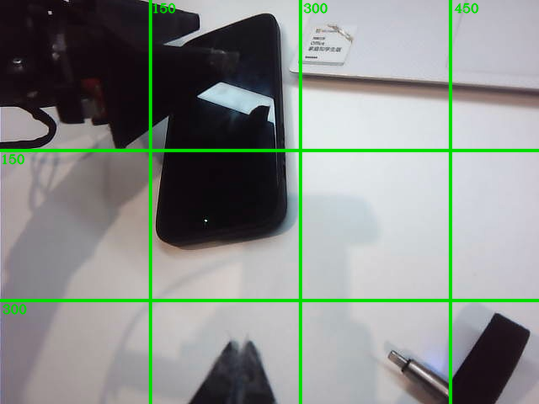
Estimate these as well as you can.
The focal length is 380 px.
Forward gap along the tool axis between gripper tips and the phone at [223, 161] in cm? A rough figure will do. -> 14 cm
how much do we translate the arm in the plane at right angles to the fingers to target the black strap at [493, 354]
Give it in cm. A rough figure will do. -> right 9 cm, down 4 cm
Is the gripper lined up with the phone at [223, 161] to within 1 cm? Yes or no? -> no
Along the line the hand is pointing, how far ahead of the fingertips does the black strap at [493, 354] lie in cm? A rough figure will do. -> 3 cm
